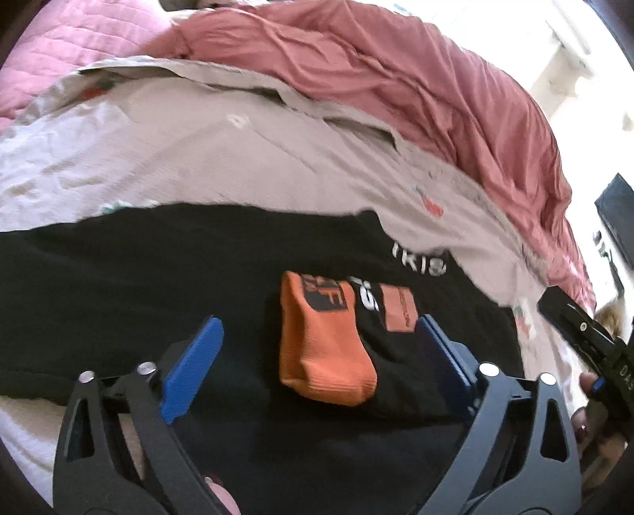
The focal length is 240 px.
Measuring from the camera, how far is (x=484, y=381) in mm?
57

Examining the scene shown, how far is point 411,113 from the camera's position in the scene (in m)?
0.451

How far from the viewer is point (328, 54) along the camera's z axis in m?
0.359

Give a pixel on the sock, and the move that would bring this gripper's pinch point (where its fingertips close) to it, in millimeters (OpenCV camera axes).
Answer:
[325, 340], offset (5, 15, 2)

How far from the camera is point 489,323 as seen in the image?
25.4 cm

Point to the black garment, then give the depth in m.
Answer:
(138, 285), 0.121 m

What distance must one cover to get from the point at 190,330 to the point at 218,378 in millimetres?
31

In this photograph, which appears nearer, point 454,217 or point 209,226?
point 209,226

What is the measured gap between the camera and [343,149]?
1.132 feet

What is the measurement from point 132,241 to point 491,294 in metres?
0.451

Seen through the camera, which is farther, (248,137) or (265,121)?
(265,121)

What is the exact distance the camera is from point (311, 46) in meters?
0.346

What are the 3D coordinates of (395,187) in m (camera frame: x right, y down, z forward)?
(0.117, -0.097, 0.339)

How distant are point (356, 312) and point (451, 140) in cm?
54.8

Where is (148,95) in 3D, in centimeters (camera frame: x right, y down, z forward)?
(-23.3, -21.9, 22.6)

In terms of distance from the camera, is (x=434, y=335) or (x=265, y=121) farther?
(x=265, y=121)

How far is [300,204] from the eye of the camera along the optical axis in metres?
0.238

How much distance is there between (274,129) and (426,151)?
384mm

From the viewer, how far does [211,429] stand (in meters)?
0.094
